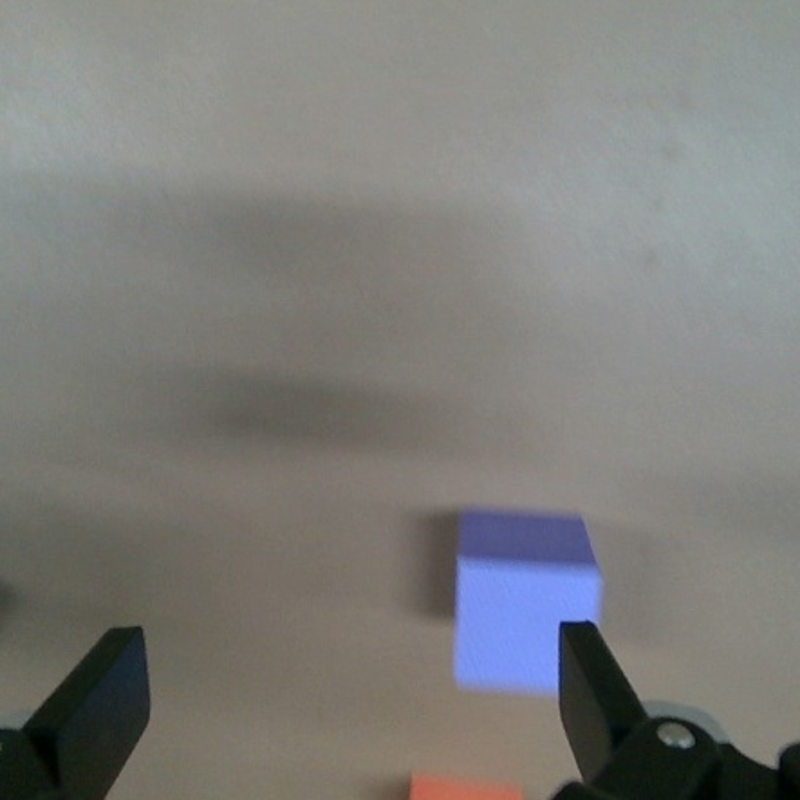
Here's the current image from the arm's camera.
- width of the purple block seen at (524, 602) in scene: 6.1 cm
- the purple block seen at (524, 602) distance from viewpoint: 30.0 cm
